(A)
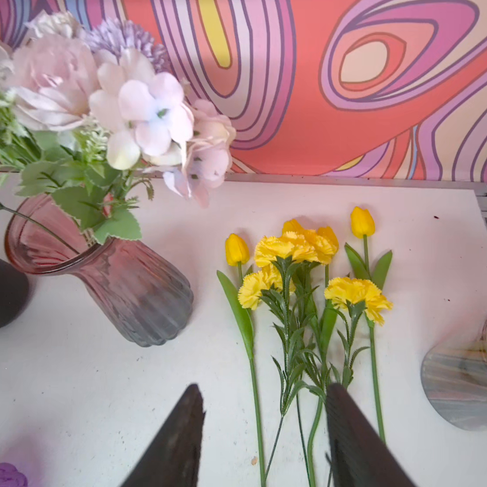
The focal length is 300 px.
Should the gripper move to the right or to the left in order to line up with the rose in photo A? left
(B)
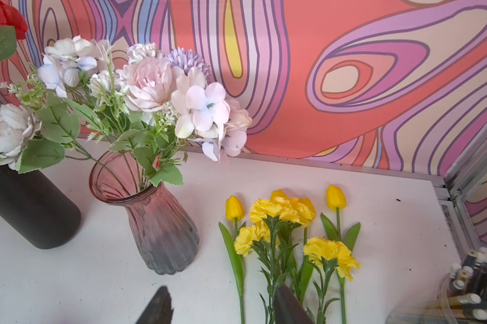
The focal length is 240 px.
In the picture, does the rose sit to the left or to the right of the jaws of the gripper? left
